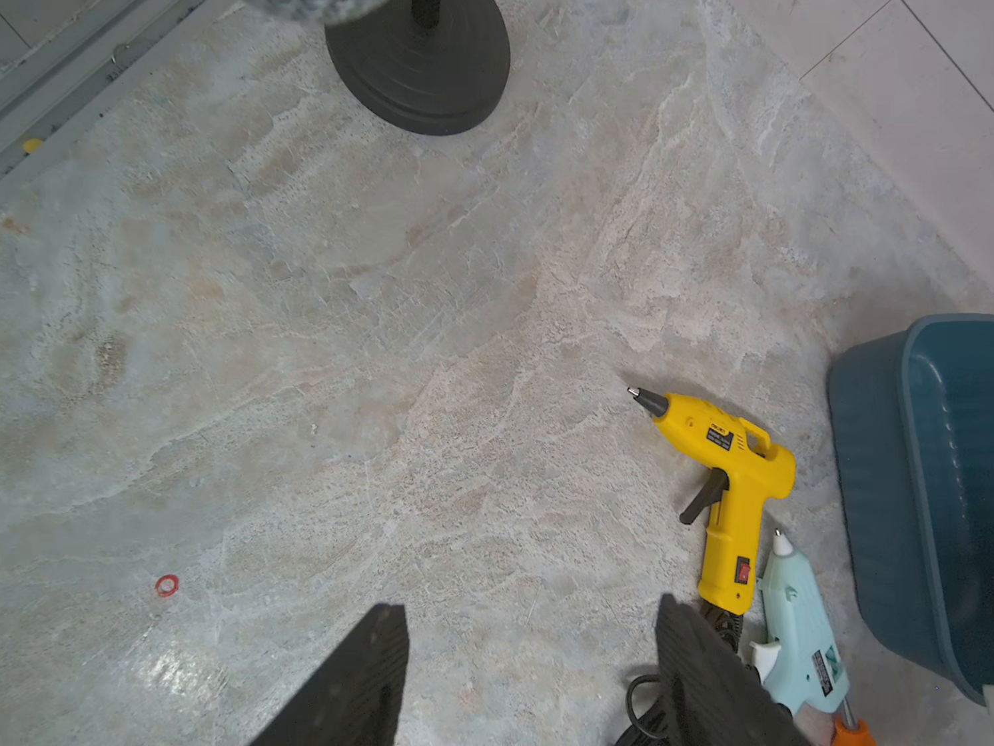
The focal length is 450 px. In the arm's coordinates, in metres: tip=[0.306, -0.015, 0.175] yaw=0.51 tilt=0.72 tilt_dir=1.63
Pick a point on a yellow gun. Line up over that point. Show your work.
Yellow gun: at (729, 473)
Going straight down, the gripper lands at: (430, 513)
Gap right in the picture ≈ 0.192 m
Gap up in the picture ≈ 0.015 m
Picture right, in the arm's axes = (cos(yaw), sin(yaw)) = (cos(0.51), sin(0.51)) = (0.873, 0.488)
Picture up, in the arm's axes = (-sin(yaw), cos(yaw)) = (-0.488, 0.873)
Move = gap right × picture right + gap up × picture up = 0.192 × (0.873, 0.488) + 0.015 × (-0.488, 0.873) = (0.160, 0.107) m
Target = tip + move = (0.306, -0.015) + (0.160, 0.107) = (0.466, 0.092) m
Distance to move = √(0.160² + 0.107²) = 0.192 m
Lined up already (within 0.02 m)? 0.192 ≥ 0.02, so no
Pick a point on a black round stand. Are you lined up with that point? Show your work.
Black round stand: at (418, 64)
Going straight down, the gripper lands at: (430, 513)
Gap right in the picture ≈ -0.018 m
Gap up in the picture ≈ 0.240 m
Picture right, in the arm's axes = (cos(yaw), sin(yaw)) = (cos(0.51), sin(0.51)) = (0.873, 0.488)
Picture up, in the arm's axes = (-sin(yaw), cos(yaw)) = (-0.488, 0.873)
Move = gap right × picture right + gap up × picture up = -0.018 × (0.873, 0.488) + 0.240 × (-0.488, 0.873) = (-0.133, 0.201) m
Target = tip + move = (0.306, -0.015) + (-0.133, 0.201) = (0.173, 0.186) m
Distance to move = √((-0.133)² + 0.201²) = 0.241 m
Lined up (within 0.02 m)? 0.241 ≥ 0.02, so no
